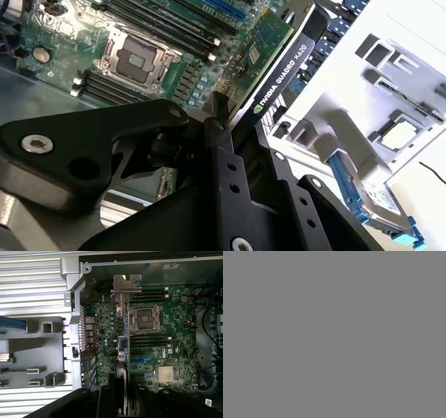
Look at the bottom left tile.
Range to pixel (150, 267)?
Approximately 26.4 centimeters.
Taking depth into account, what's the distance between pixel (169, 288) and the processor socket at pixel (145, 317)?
10.7 centimeters
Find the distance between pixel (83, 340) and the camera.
About 31.4 centimeters from the camera.
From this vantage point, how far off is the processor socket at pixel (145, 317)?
That's 38.3 centimeters.
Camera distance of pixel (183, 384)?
Around 38.7 centimeters.
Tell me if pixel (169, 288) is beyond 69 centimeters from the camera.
No.
